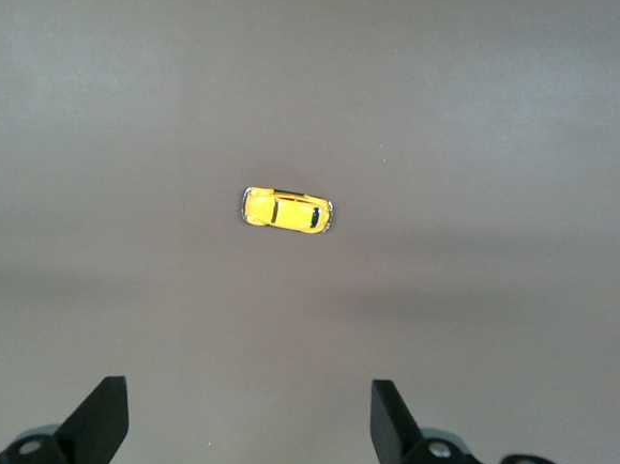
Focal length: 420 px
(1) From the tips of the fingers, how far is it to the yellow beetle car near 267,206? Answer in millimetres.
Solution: 354
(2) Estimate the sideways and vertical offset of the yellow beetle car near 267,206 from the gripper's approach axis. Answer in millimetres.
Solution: left 1 and up 58
